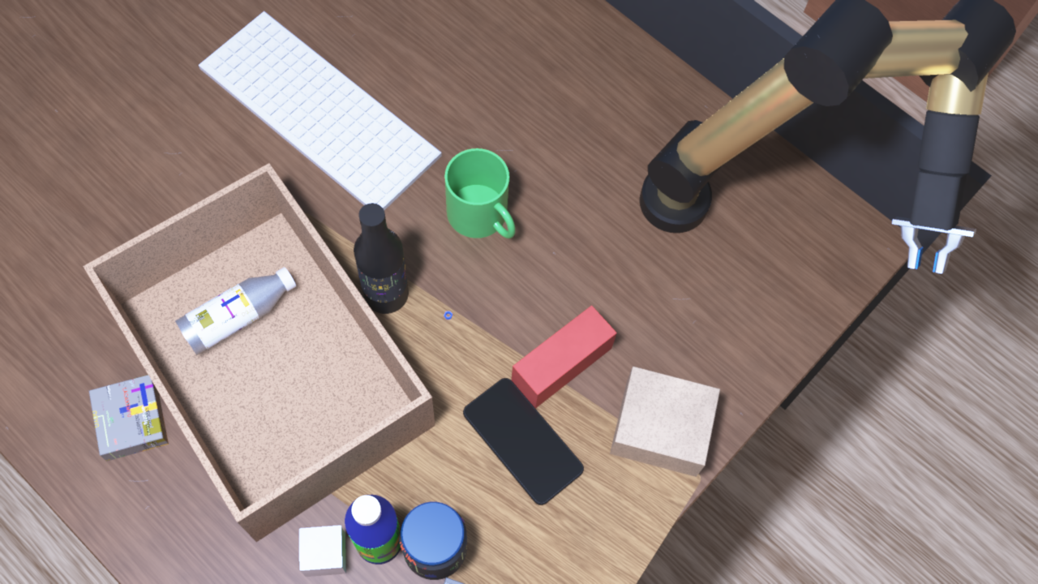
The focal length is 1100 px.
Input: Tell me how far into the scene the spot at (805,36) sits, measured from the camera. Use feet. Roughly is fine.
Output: 4 feet
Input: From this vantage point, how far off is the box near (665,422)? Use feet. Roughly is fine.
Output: 4 feet
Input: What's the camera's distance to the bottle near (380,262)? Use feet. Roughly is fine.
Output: 4 feet
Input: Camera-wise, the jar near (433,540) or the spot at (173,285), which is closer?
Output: The jar near (433,540)
